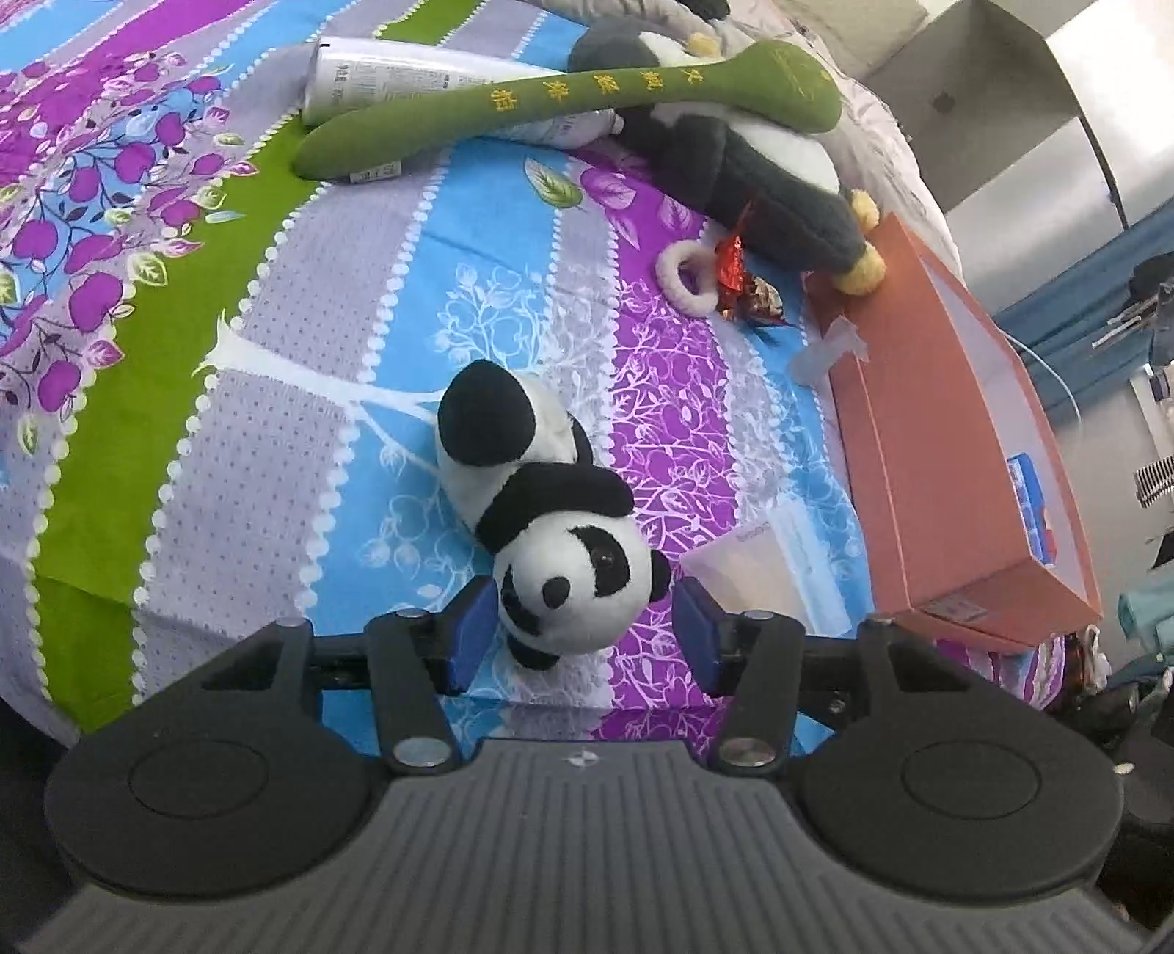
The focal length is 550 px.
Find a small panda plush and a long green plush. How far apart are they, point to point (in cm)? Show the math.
Small panda plush: pixel (577, 571), depth ≈ 13.4 cm
Long green plush: pixel (772, 81), depth ≈ 34.1 cm
Offset across the image ≈ 36.2 cm
Depth offset = 34.1 - 13.4 = 20.7 cm
Total distance = sqrt(offset across the image^2 + depth offset^2) = sqrt(36.2^2 + 20.7^2) = 41.7 cm
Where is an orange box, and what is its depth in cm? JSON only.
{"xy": [939, 405], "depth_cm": 31.9}
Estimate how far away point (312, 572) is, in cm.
16.8
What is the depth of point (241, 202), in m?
0.198
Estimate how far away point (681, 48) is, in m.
0.351
